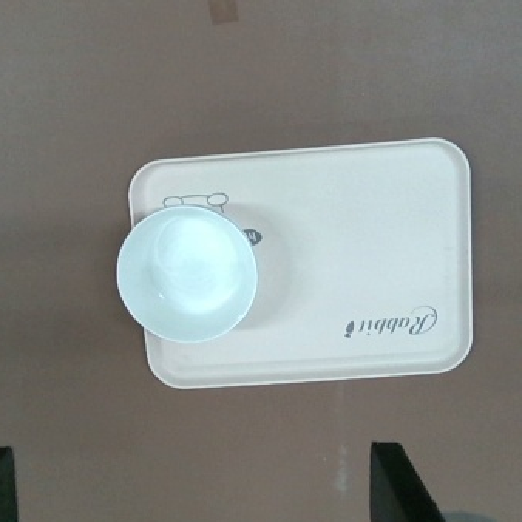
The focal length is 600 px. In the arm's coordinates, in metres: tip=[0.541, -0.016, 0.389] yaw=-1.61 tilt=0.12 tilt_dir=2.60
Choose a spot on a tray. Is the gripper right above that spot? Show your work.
Tray: pixel (352, 240)
Spot straight below the gripper: (247, 212)
Error right in the image ≈ 0.096 m
Error up in the image ≈ -0.026 m
Image right, in the arm's axes = (cos(yaw), sin(yaw)) = (cos(-1.61), sin(-1.61)) = (-0.039, -0.999)
Image up, in the arm's axes = (-sin(yaw), cos(yaw)) = (0.999, -0.039)
Move = error right · image right + error up · image up = 0.096 · (-0.039, -0.999) + (-0.026) · (0.999, -0.039) = (-0.030, -0.095) m
Target = tip + move = (0.541, -0.016) + (-0.030, -0.095) = (0.511, -0.111) m
Length of the move = √((-0.030)² + (-0.095)²) = 0.100 m
Lined up (within 0.02 m)? 0.100 ≥ 0.02, so no
